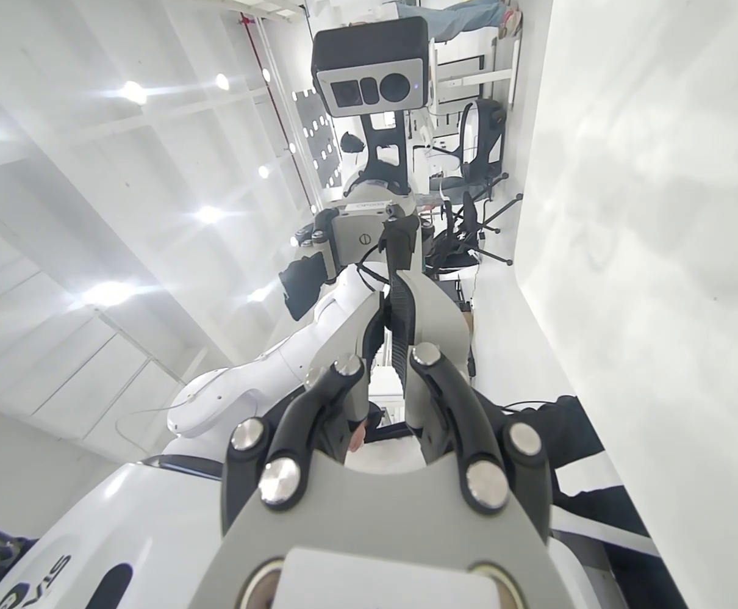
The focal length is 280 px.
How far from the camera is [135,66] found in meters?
3.194

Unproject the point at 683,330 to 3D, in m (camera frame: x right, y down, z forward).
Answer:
(0.198, 0.016, 0.158)

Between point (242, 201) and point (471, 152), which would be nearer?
point (471, 152)

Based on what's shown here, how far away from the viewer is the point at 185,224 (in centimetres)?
370.6

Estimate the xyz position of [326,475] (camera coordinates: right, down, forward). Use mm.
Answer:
(-9, 38, 63)

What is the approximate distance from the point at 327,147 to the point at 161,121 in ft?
8.937

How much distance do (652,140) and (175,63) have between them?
5.291 m

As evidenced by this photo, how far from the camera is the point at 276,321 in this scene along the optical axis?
5043 mm

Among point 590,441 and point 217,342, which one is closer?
point 590,441

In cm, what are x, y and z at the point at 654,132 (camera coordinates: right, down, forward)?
(19.0, -11.4, 16.2)

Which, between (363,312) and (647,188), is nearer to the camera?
(363,312)

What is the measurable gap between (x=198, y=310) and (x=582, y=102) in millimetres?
4454

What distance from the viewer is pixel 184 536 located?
32.9 centimetres

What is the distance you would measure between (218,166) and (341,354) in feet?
16.217

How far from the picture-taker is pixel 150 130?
333.6 cm

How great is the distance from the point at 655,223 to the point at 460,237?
262.4cm

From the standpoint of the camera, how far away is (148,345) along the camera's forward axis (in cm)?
373.6

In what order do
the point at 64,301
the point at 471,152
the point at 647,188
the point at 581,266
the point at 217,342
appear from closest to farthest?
the point at 647,188 < the point at 581,266 < the point at 471,152 < the point at 64,301 < the point at 217,342

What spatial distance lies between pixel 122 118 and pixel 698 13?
4.642 meters

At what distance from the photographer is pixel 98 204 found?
9.861 feet

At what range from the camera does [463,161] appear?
2.556 m

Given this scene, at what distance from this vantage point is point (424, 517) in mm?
56

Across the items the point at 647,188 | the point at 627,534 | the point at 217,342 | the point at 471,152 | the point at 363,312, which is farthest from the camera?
the point at 217,342
